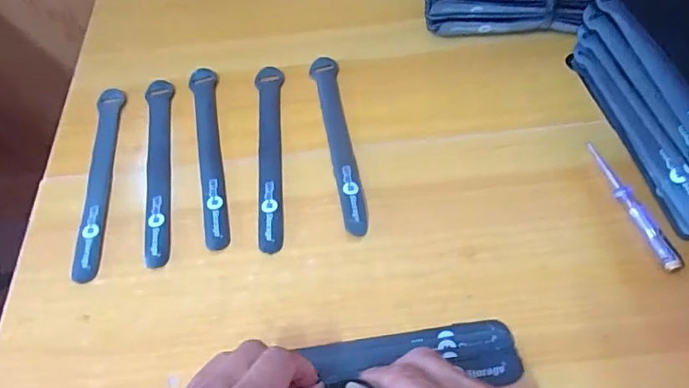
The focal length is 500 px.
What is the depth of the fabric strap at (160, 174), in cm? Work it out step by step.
Edges: (159, 79), (158, 267)
True span across the line of sight ~ 16.5 cm
Apparent span = sqrt((159 - 158)**2 + (267 - 79)**2) = 188 px
Depth = focal length * true span / apparent span = 500 * 16.5 / 188 = 43.9 cm
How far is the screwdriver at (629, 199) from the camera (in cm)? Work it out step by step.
Edges: (589, 143), (677, 270)
True span across the line of sight ~ 12.0 cm
Apparent span = sqrt((677 - 589)**2 + (270 - 143)**2) = 155 px
Depth = focal length * true span / apparent span = 500 * 12.0 / 155 = 38.7 cm
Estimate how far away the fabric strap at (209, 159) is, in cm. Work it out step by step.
Edges: (202, 68), (217, 251)
True span across the line of sight ~ 16.3 cm
Apparent span = sqrt((217 - 202)**2 + (251 - 68)**2) = 184 px
Depth = focal length * true span / apparent span = 500 * 16.3 / 184 = 44.3 cm
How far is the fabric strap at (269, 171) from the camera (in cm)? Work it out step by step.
Edges: (269, 66), (269, 254)
True span across the line of sight ~ 16.6 cm
Apparent span = 254 - 66 = 188 px
Depth = focal length * true span / apparent span = 500 * 16.6 / 188 = 44.1 cm
